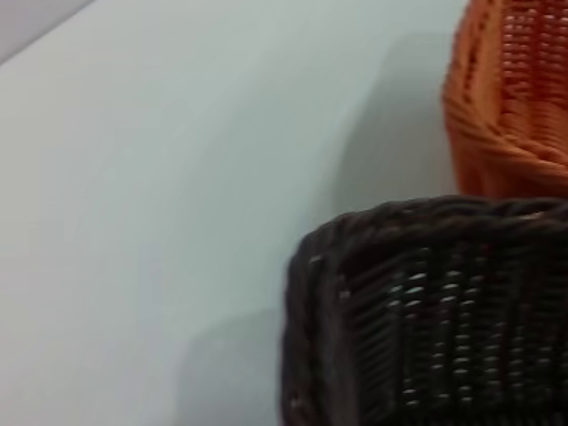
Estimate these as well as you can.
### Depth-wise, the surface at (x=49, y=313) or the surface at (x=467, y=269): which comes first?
The surface at (x=467, y=269).

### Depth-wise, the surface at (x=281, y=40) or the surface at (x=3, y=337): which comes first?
The surface at (x=3, y=337).

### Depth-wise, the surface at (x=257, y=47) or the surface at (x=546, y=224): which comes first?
The surface at (x=546, y=224).

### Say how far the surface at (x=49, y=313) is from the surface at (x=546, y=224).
Approximately 236mm.

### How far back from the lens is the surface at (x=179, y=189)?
That's 519mm.

